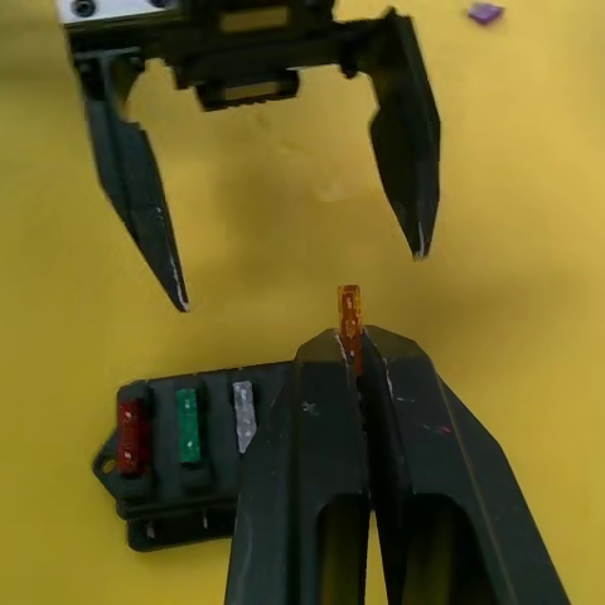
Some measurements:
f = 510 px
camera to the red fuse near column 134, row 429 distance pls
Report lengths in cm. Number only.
14.1
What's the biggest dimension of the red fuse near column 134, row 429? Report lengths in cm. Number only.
2.0
